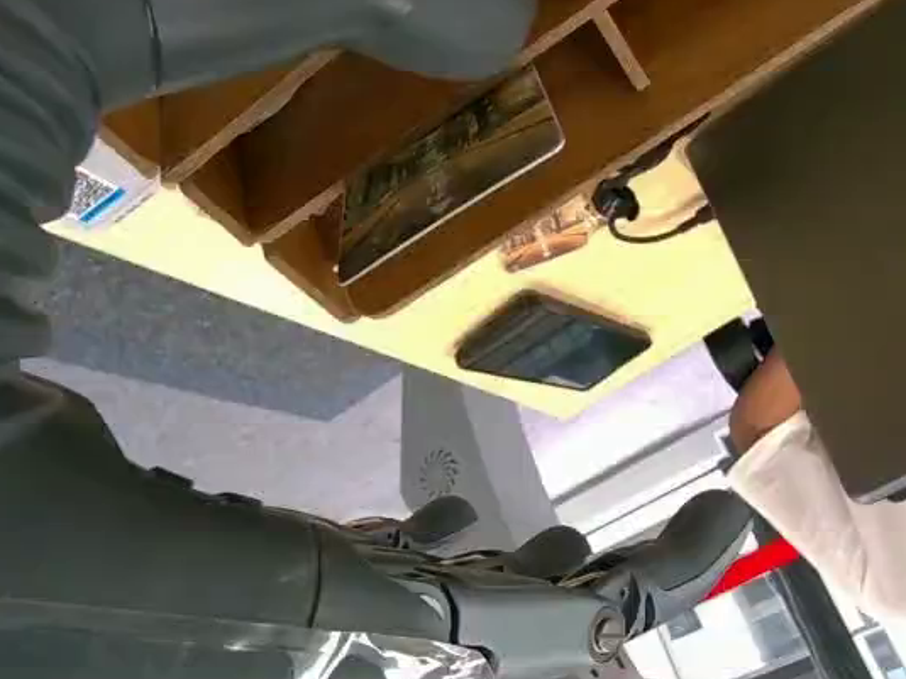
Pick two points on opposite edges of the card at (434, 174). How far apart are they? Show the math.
True span ≈ 5.3 cm
Edge pixels: (341, 234), (549, 103)
Span in pixels = √((549 - 341)² + (234 - 103)²) = 246 px
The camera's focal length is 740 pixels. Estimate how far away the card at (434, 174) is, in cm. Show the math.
Distance = focal length · true span / span in pixels = 740 · 5.3 / 246 = 15.9 cm
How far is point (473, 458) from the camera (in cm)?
132.8
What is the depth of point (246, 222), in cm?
18.2
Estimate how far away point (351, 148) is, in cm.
17.6
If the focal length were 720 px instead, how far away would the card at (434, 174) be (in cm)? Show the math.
Distance = focal length · true span / span in pixels = 720 · 5.3 / 246 = 15.5 cm
